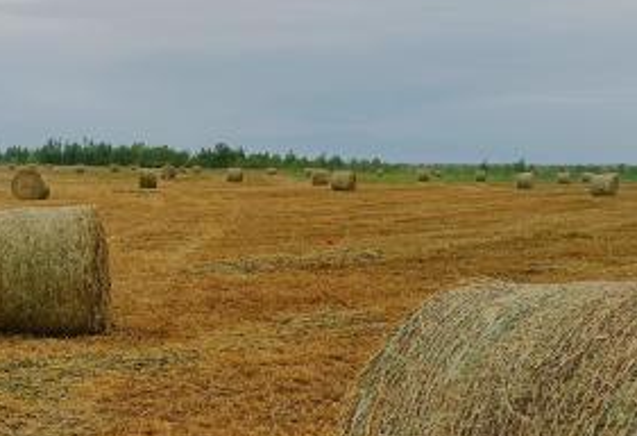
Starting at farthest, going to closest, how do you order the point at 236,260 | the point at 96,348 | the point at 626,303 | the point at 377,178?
the point at 377,178 > the point at 236,260 > the point at 96,348 > the point at 626,303

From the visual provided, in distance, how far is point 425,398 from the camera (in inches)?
181

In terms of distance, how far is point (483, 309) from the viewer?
4.91 m

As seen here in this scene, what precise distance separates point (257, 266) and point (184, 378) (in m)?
9.40

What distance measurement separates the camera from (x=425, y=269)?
20.1 metres

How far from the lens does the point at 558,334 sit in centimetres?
450

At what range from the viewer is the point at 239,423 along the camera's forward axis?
9053 millimetres

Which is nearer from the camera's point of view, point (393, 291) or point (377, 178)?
point (393, 291)

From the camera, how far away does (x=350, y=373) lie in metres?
10.9

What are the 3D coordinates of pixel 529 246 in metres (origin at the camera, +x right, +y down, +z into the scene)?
(4.48, 0.60, 24.32)

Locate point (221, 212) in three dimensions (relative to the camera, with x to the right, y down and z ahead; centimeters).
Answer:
(-307, -17, 3380)

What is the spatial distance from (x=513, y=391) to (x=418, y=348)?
1.86 feet

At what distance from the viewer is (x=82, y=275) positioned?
13142 millimetres

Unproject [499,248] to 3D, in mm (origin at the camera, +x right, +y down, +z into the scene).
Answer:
(3744, 635, 23582)

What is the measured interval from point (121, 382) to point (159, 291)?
6.37 meters

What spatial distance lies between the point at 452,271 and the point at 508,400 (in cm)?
1547

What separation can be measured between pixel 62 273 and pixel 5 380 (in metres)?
2.63

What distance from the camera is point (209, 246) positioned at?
2384 centimetres

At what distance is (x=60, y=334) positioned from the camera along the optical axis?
1335cm

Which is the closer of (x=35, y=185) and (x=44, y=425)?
(x=44, y=425)

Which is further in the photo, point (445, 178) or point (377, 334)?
point (445, 178)

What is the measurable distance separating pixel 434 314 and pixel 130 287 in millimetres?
12923

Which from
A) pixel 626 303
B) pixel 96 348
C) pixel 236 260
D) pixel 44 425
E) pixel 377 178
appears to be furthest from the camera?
pixel 377 178
